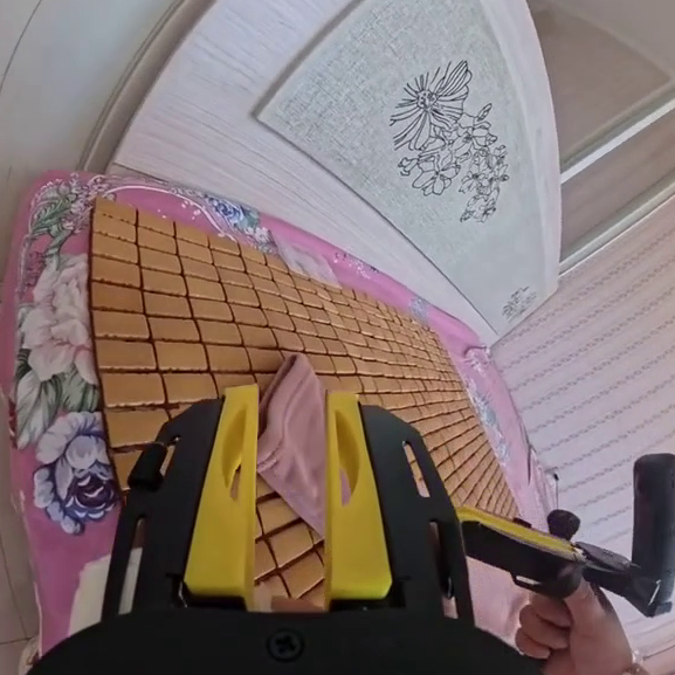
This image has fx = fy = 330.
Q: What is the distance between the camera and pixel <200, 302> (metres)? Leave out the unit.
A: 0.280
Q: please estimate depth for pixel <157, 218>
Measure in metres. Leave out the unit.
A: 0.296
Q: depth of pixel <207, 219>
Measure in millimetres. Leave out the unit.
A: 365
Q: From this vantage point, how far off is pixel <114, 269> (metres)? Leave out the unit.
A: 0.226
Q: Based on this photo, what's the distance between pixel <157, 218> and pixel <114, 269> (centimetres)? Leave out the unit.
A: 9.6
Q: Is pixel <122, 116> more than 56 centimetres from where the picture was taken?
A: nope
